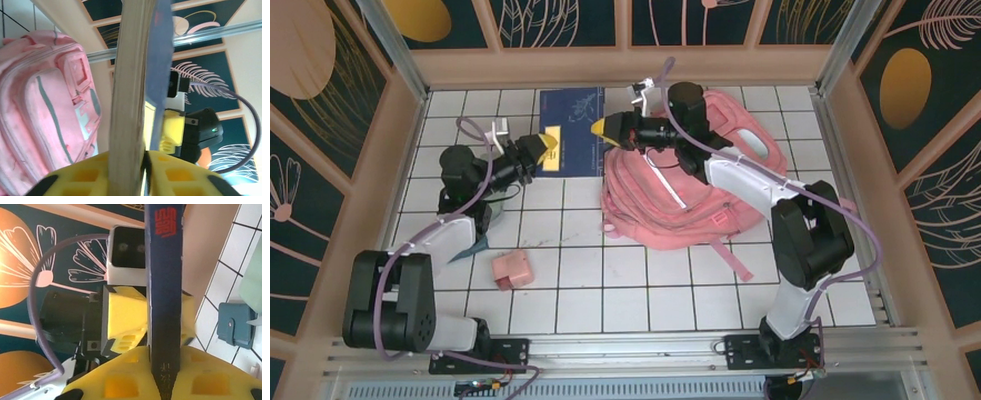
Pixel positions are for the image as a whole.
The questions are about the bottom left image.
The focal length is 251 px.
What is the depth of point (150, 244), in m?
0.063
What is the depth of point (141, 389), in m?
0.063
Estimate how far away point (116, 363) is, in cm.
7.7
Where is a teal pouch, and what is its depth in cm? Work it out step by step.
Pixel: (236, 325)
Endpoints: (234, 346), (238, 303)
Span in pixels = sqrt((238 - 234)^2 + (346 - 303)^2) = 43 px
True span: about 8.2 cm
Depth = focal length * true span / span in pixels = 251 * 8.2 / 43 = 47.9 cm
